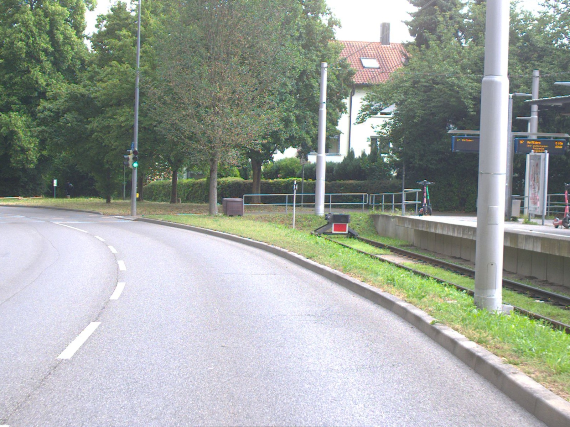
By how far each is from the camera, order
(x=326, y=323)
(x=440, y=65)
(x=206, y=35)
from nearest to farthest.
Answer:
(x=326, y=323) < (x=206, y=35) < (x=440, y=65)

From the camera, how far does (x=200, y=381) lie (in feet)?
32.1

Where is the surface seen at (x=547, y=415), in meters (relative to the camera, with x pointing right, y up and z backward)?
(1.74, -1.33, -8.13)

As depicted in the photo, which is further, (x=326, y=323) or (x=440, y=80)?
(x=440, y=80)

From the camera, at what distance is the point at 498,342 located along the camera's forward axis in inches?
452

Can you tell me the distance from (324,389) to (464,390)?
1.08 meters

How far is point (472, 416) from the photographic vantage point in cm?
841

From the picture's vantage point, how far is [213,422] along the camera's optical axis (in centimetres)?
810

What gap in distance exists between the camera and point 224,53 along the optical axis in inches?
1937

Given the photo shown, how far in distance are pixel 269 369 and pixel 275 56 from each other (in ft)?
133

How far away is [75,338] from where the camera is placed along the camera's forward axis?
12376 mm

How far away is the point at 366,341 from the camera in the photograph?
1239 cm

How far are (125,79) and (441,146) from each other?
1663 centimetres

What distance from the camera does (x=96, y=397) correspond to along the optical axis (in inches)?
352

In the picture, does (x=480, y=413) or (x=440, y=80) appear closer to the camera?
(x=480, y=413)

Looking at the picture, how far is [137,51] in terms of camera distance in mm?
66038

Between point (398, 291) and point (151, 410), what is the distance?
8928 mm

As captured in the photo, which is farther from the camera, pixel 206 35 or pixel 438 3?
pixel 438 3

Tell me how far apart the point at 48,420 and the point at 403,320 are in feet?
22.9

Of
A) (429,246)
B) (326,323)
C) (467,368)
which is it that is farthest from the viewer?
(429,246)

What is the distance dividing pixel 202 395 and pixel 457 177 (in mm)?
52392

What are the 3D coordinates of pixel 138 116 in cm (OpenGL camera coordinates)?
(-738, 487, -6137)

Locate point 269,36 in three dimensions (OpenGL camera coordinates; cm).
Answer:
(-62, 689, -4783)
